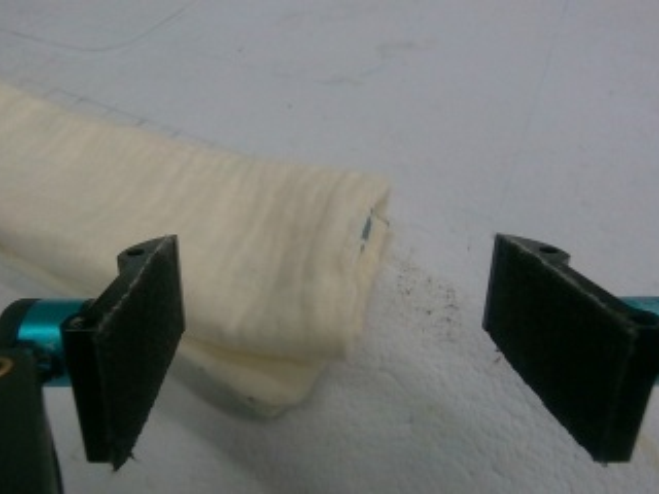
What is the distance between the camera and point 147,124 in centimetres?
19.4

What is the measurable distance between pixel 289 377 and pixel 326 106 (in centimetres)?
13.2

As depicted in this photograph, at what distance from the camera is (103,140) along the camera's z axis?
162mm

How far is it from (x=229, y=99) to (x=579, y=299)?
0.574 feet

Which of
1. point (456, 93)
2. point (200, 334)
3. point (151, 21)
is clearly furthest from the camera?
point (151, 21)

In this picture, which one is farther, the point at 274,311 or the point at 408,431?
the point at 408,431

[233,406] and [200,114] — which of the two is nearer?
[233,406]

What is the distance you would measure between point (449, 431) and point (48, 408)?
100 mm

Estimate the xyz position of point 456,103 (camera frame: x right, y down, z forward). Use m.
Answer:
(0.057, -0.065, 0.208)

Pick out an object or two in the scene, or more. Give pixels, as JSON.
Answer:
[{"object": "cloth", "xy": [264, 268]}]

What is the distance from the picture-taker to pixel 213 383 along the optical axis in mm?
122

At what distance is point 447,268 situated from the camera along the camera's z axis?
0.495 ft

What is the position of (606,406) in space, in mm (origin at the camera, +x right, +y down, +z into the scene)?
(42, 24, 72)

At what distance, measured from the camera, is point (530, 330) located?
0.090 metres

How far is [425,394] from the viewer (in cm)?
12.5

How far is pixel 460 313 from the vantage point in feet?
0.461

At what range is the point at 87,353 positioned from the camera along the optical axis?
62mm

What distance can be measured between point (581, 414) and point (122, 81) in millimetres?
229
